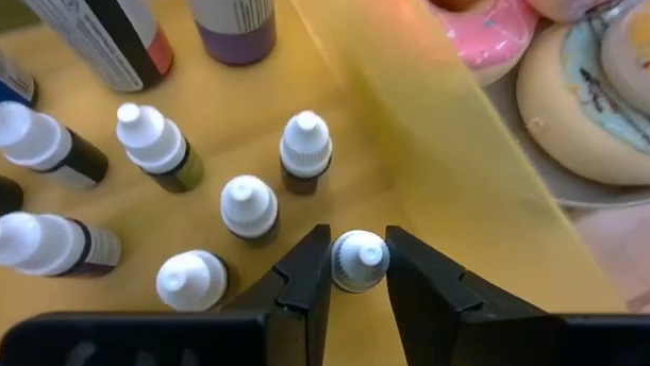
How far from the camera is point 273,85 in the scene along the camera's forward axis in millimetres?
159

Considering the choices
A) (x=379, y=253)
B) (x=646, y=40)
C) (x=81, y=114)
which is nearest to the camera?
(x=379, y=253)

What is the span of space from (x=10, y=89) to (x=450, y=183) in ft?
0.551

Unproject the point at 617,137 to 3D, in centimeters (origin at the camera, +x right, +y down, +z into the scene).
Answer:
(11.2, -1.7, 12.8)

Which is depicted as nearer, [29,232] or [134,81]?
[29,232]

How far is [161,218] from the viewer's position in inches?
5.40

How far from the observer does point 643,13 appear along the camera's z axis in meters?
0.124

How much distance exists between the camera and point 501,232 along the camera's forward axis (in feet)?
0.324

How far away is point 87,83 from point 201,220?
0.269ft

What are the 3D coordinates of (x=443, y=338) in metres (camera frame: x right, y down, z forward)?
(0.023, 0.030, 0.065)

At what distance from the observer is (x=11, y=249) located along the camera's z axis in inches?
3.54

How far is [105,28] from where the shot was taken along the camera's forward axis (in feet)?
0.381

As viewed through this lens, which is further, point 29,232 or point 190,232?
point 190,232

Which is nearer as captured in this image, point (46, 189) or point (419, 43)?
point (419, 43)

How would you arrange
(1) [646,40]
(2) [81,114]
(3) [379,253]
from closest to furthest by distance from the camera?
1. (3) [379,253]
2. (1) [646,40]
3. (2) [81,114]

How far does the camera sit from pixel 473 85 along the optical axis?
0.289 feet

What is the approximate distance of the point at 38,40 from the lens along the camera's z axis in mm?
156

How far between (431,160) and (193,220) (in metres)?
0.094

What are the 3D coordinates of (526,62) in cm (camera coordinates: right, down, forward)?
(9.0, -5.4, 15.0)

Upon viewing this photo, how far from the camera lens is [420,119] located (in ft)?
0.378

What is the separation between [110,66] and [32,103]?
0.046 m

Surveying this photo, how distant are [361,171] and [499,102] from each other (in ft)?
0.246

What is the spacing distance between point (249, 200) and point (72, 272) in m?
0.066
